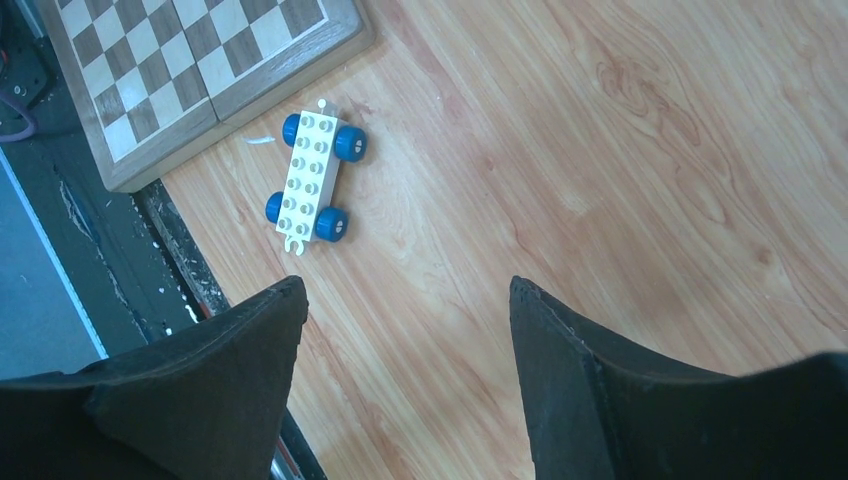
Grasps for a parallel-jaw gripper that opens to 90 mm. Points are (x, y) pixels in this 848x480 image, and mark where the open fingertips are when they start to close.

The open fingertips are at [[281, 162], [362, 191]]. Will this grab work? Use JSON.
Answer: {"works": true}

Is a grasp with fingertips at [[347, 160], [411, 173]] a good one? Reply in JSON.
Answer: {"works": false, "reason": "finger_hits_object"}

